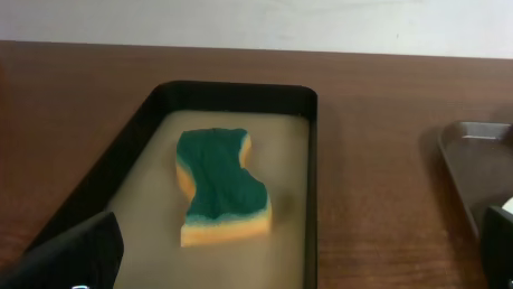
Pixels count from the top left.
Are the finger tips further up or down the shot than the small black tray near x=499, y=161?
down
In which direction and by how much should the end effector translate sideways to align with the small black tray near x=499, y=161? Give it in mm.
208 right
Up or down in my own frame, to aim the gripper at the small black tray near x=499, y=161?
down
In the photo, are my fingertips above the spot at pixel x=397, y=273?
yep
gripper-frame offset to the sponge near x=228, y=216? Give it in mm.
56 left / 129 down / 139 forward
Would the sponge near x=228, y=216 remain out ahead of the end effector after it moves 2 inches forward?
yep
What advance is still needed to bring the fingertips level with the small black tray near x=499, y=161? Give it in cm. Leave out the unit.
24.4
